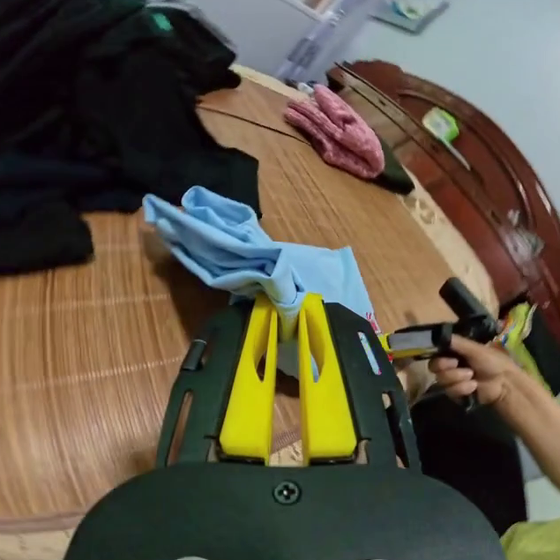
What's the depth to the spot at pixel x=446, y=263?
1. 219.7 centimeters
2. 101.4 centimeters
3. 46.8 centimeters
2
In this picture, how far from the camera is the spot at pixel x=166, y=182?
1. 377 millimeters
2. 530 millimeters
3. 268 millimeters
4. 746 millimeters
1
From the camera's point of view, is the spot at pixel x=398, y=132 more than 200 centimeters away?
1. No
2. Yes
1
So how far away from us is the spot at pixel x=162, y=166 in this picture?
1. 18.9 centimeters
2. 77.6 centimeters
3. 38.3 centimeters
3
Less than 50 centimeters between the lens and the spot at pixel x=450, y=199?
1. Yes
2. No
2
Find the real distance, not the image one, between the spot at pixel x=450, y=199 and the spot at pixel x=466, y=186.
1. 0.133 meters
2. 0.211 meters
1
